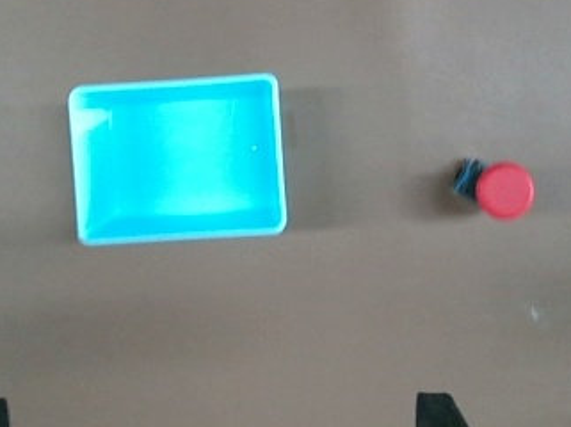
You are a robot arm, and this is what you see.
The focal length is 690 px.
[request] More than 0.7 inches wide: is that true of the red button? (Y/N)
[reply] Y
